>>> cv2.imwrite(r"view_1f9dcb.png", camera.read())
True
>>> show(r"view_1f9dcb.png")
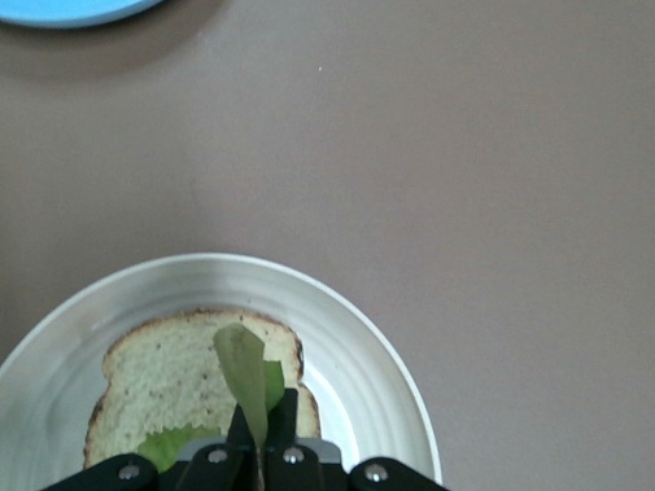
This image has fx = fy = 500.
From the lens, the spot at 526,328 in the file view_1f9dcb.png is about 10.4 inches away.
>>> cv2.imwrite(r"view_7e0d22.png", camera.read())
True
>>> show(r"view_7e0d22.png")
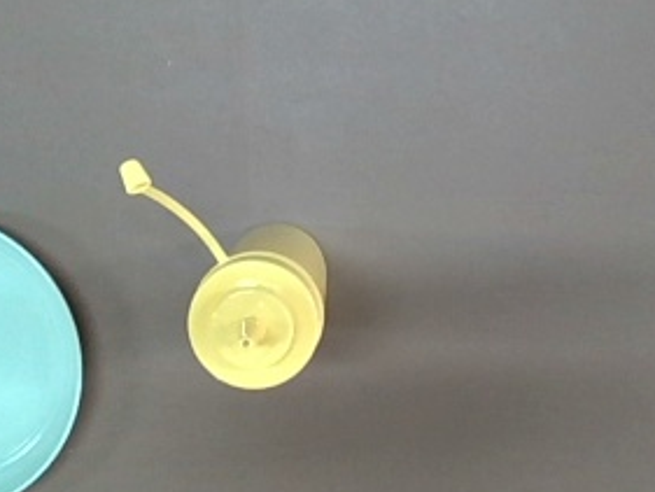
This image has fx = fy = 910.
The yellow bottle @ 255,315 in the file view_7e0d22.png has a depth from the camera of 16.3 inches.
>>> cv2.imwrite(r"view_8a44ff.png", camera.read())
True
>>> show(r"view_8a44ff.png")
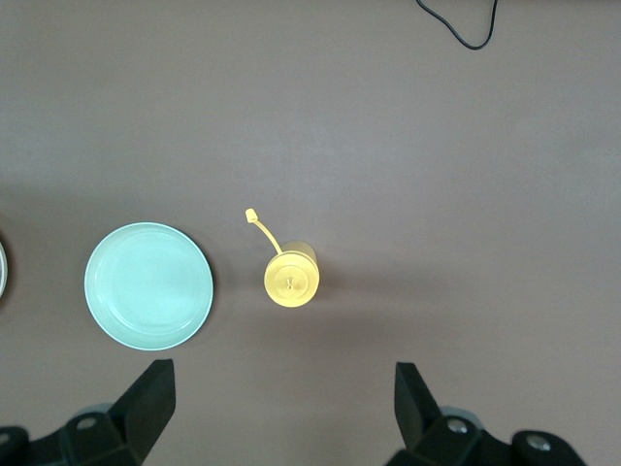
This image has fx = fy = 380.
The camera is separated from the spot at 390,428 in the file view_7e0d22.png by 23.3 inches.
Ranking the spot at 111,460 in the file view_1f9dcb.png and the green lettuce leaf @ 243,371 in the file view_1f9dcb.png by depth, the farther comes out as the green lettuce leaf @ 243,371 in the file view_1f9dcb.png.
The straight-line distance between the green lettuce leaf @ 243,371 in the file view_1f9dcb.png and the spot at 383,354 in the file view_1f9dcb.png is 3.7 inches.
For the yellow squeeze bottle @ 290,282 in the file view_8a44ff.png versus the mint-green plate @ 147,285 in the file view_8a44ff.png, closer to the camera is the yellow squeeze bottle.
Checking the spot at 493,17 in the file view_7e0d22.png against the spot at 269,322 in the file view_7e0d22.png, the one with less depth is the spot at 269,322 in the file view_7e0d22.png.
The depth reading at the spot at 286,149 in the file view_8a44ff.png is 22.5 inches.
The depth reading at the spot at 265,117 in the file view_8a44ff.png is 22.4 inches.
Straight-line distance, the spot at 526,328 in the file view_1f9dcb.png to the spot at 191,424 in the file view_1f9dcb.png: 6.8 inches.
